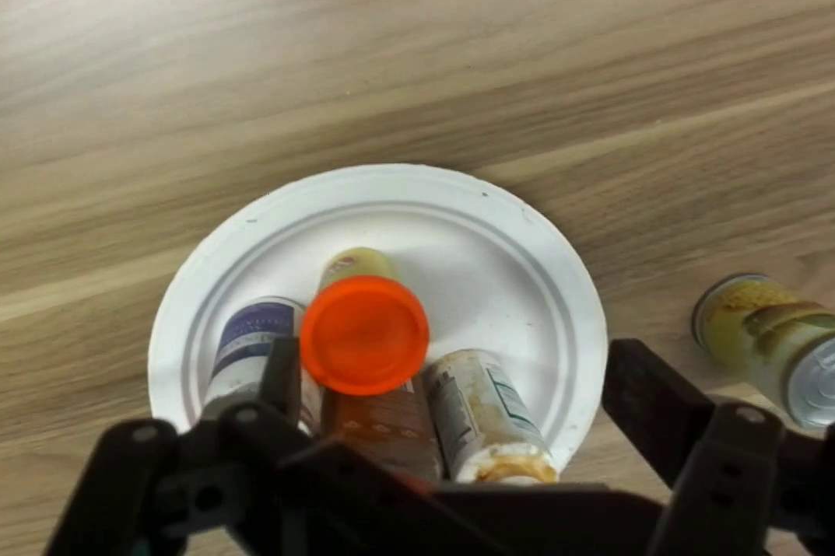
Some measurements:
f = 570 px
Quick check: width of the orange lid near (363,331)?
About 4.9 centimeters
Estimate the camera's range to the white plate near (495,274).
About 27.0 centimeters
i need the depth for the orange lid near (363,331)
About 22.3 centimeters
